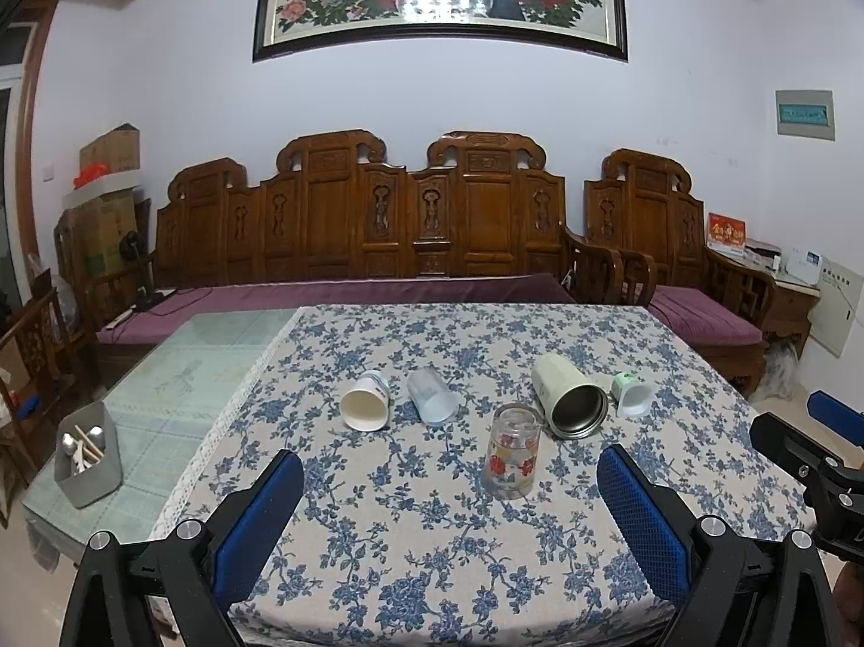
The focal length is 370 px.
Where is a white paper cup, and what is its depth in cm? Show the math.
Pixel: (366, 400)
Edges: (340, 401), (390, 401)
Span in the image = 390 - 340 = 50 px
Physical span: about 7.2 cm
Depth = focal length * physical span / span in the image = 370 * 7.2 / 50 = 53.3 cm
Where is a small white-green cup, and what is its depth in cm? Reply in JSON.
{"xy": [632, 394], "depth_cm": 53.7}
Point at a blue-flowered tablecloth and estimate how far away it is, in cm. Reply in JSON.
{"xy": [440, 539], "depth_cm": 36.0}
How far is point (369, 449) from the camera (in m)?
0.48
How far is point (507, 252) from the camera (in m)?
1.57
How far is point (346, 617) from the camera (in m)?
0.27
